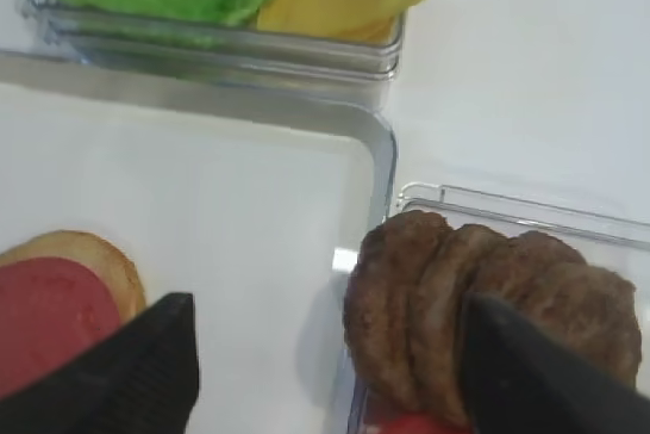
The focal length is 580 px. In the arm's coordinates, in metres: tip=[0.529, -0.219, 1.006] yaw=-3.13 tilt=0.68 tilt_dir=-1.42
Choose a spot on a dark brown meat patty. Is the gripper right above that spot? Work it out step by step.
Dark brown meat patty: at (507, 273)
Going straight down, the gripper lands at: (360, 362)
Error right in the picture ≈ 0.060 m
Error up in the picture ≈ 0.036 m
Picture right, in the arm's axes = (cos(yaw), sin(yaw)) = (cos(-3.13), sin(-3.13)) = (-1.000, -0.012)
Picture up, in the arm's axes = (-sin(yaw), cos(yaw)) = (0.012, -1.000)
Move = error right * picture right + error up * picture up = 0.060 * (-1.000, -0.012) + 0.036 * (0.012, -1.000) = (-0.060, -0.037) m
Goal = tip + move = (0.529, -0.219) + (-0.060, -0.037) = (0.469, -0.256) m
Length of the move = sqrt((-0.060)^2 + (-0.037)^2) = 0.070 m
Lined up (within 0.02 m)? 0.070 >= 0.02, so no
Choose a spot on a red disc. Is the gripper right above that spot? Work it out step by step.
Red disc: at (33, 312)
Going straight down, the gripper lands at: (360, 362)
Error right in the picture ≈ -0.158 m
Error up in the picture ≈ 0.026 m
Picture right, in the arm's axes = (cos(yaw), sin(yaw)) = (cos(-3.13), sin(-3.13)) = (-1.000, -0.012)
Picture up, in the arm's axes = (-sin(yaw), cos(yaw)) = (0.012, -1.000)
Move = error right * picture right + error up * picture up = -0.158 * (-1.000, -0.012) + 0.026 * (0.012, -1.000) = (0.158, -0.024) m
Goal = tip + move = (0.529, -0.219) + (0.158, -0.024) = (0.687, -0.243) m
Length of the move = sqrt(0.158^2 + (-0.024)^2) = 0.160 m
Lined up (within 0.02 m)? 0.160 >= 0.02, so no
